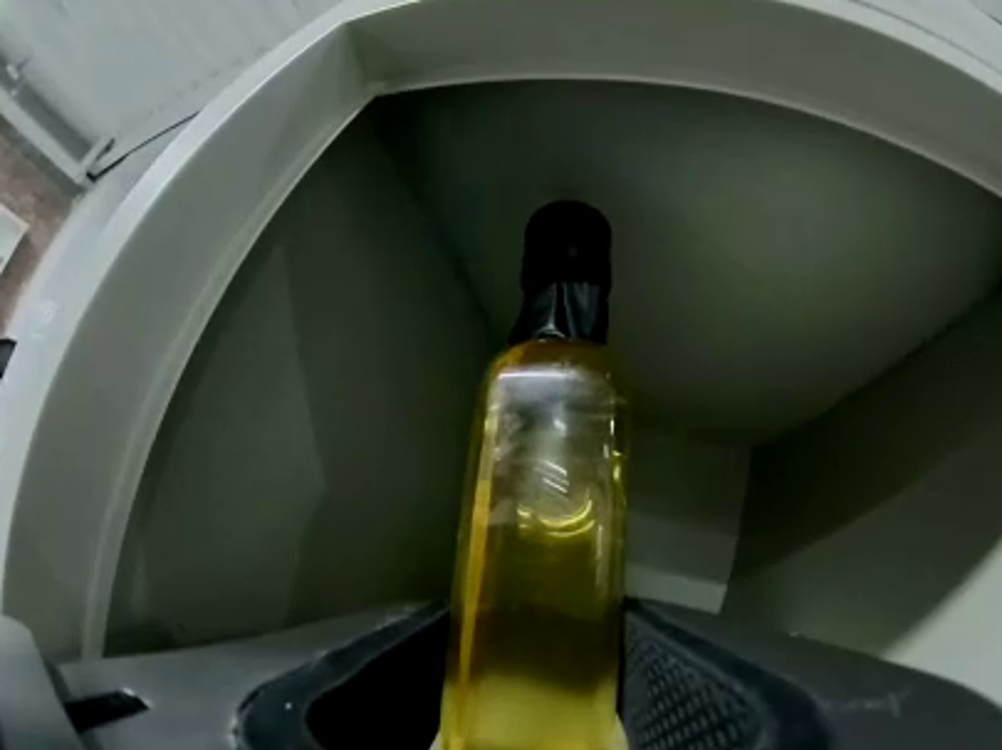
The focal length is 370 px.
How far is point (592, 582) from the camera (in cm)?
8.4
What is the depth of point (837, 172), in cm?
8.5
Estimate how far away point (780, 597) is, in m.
0.249
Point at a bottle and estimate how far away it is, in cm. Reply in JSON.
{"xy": [535, 580], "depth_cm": 8.4}
